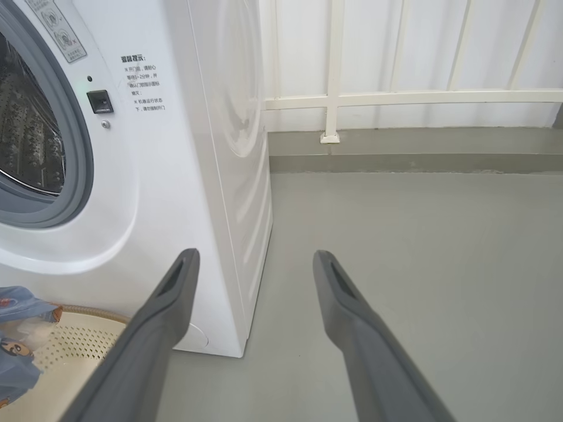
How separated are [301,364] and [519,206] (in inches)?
28.37

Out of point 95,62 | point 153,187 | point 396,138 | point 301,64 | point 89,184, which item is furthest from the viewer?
point 396,138

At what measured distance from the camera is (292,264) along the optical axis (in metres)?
0.674

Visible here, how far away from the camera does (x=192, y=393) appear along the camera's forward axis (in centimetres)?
44.8

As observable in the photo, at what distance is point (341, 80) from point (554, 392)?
90.7 centimetres

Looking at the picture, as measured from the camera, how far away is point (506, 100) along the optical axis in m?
0.931

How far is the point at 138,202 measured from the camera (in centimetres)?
30.1

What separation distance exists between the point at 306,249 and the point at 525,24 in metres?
0.928

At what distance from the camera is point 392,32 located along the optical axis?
89.3cm

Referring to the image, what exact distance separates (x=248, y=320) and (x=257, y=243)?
14.6cm

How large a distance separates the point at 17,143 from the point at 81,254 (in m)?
0.274

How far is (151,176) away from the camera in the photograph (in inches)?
10.96

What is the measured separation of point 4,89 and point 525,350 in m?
0.991

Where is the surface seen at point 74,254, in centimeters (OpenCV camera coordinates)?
(-30.3, 6.5, 38.6)

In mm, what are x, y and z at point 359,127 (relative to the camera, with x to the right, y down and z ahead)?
(300, -320, 1140)

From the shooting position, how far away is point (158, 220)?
12.29 inches

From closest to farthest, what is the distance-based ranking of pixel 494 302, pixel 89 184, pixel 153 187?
pixel 153 187 → pixel 89 184 → pixel 494 302

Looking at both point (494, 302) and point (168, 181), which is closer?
point (168, 181)

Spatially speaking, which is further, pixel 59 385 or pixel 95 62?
pixel 59 385

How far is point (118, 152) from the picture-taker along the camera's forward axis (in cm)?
28.6

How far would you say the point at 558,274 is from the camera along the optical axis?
2.003ft

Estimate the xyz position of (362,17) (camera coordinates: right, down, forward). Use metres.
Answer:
(0.242, -0.580, 0.873)

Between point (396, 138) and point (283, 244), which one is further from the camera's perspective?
point (396, 138)
